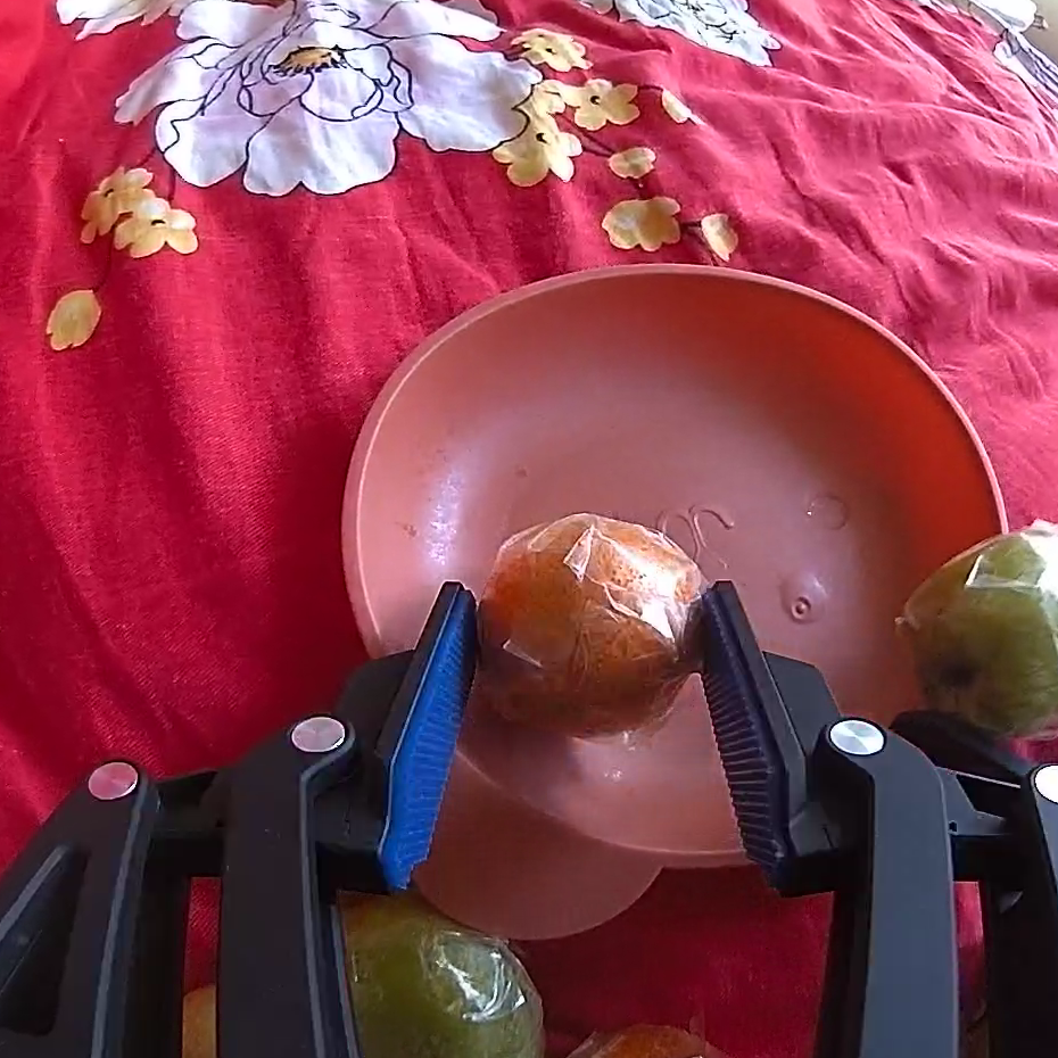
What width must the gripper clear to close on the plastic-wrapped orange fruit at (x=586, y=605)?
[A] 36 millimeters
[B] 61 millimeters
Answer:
A
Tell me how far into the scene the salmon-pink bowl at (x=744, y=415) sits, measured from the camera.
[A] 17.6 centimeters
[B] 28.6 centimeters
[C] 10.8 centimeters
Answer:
A
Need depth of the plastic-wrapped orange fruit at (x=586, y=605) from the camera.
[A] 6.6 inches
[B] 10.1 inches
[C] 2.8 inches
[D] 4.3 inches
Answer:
D
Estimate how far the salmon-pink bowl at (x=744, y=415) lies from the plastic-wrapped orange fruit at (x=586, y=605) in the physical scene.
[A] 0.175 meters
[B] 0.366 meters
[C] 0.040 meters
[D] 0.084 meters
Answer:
D
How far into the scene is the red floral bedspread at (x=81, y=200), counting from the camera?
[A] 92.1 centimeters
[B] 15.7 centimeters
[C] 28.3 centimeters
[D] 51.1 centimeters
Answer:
B
